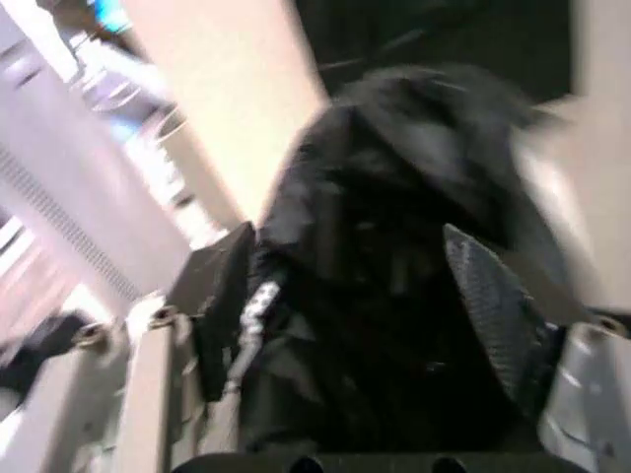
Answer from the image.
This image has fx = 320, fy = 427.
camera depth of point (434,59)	388 mm
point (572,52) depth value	339 mm
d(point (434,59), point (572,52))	140 mm
